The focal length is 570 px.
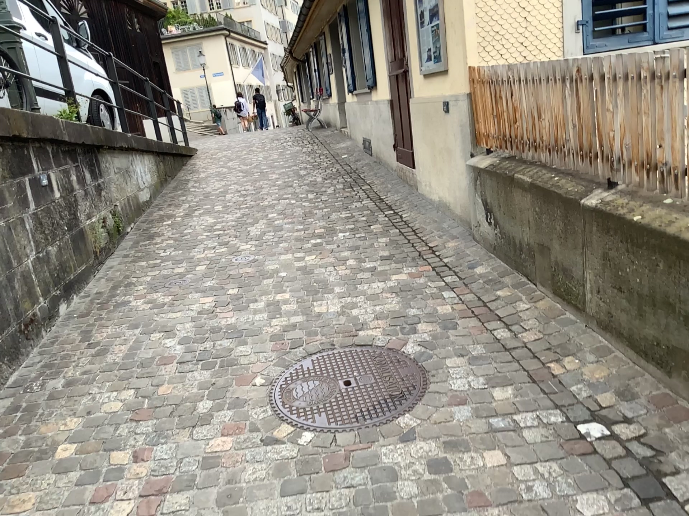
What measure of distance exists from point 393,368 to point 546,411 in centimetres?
75

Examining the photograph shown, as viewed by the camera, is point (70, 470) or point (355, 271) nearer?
point (70, 470)

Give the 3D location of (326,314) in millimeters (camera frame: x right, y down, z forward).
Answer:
(-78, 344, 3502)

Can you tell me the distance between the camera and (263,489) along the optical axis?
2059 millimetres

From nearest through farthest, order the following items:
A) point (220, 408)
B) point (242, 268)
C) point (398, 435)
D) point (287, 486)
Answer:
point (287, 486), point (398, 435), point (220, 408), point (242, 268)

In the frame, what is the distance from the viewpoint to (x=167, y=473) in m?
2.20

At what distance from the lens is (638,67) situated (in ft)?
7.31

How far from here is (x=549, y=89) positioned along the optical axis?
115 inches

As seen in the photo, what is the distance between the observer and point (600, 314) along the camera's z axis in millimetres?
2668

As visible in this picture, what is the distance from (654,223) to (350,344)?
1572 mm

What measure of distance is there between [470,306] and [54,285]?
9.08 feet

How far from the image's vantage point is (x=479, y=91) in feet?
12.6

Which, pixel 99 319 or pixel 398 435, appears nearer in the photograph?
pixel 398 435

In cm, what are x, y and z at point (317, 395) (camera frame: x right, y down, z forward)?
(-10, 63, 264)

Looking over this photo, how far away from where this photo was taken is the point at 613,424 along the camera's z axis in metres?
2.20

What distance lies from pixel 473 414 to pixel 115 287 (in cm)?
304

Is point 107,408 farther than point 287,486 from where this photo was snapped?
Yes

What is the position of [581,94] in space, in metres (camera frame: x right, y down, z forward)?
(1.12, -0.76, 2.65)

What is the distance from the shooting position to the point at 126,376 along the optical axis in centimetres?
299

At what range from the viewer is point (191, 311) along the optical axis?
12.3 feet

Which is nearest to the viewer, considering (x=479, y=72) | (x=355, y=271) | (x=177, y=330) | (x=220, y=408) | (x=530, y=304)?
(x=220, y=408)

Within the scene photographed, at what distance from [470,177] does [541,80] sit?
1217 mm

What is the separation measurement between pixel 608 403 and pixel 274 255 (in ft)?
9.62
